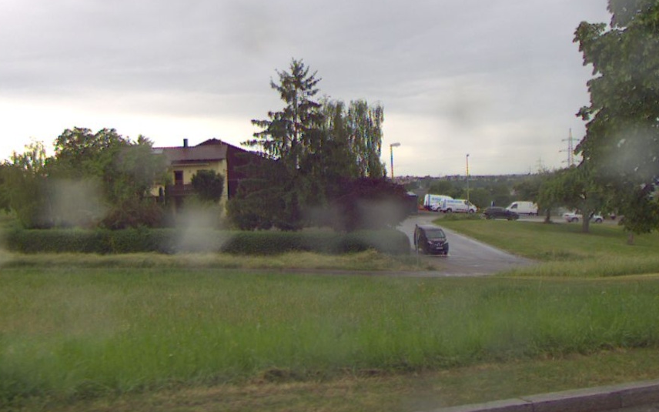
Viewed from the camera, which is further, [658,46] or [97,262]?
[97,262]

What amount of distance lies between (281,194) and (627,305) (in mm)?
47699

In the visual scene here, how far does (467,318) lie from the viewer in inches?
326

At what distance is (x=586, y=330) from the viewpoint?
25.7 ft

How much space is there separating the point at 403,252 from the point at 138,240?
19075mm

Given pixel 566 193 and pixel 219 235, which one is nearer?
pixel 219 235

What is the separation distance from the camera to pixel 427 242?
2266 inches

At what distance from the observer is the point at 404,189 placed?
5715cm

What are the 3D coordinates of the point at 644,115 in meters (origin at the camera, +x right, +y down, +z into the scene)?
(5.91, -1.65, 14.76)

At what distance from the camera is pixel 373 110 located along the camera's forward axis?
65.2 meters

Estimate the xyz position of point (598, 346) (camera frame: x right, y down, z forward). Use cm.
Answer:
(255, 129, 747)

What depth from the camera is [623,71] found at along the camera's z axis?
13983 mm

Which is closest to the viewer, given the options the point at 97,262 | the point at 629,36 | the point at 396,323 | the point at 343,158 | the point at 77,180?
the point at 396,323

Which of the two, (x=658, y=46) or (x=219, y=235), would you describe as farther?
(x=219, y=235)

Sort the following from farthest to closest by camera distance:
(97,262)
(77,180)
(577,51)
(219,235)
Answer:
(77,180), (219,235), (97,262), (577,51)

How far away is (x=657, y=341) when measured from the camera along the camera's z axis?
7894 millimetres

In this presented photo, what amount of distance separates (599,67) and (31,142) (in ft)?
172

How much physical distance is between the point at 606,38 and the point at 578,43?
75cm

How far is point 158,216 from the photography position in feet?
187

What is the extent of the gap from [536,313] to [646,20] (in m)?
8.73

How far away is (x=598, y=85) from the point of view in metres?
14.7

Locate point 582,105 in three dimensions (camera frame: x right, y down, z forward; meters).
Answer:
(5.07, -1.95, 15.70)

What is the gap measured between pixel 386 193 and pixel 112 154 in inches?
942
